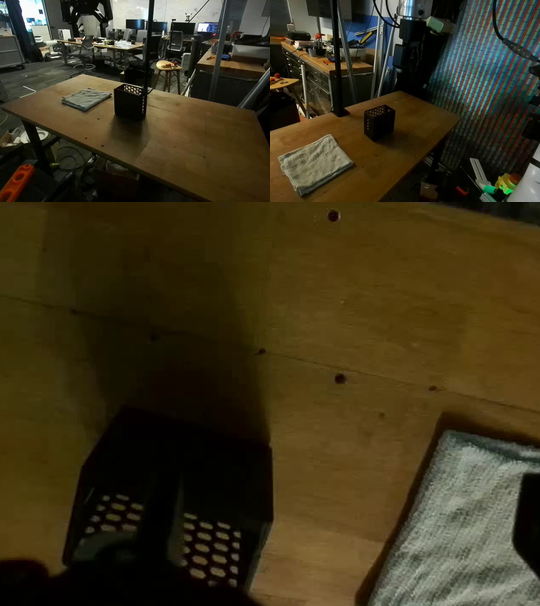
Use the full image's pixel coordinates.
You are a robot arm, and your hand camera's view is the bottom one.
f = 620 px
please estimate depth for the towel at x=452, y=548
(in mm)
Roughly 578 mm from the viewpoint.
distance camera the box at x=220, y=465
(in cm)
48.5 cm from the camera.
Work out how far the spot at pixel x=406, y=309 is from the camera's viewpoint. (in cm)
The depth is 50.5 cm.
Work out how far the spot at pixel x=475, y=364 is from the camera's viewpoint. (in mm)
It's roughly 520 mm from the lens.
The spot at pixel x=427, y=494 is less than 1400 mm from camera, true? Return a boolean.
True
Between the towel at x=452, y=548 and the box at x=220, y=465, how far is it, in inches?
Just about 9.5 in.
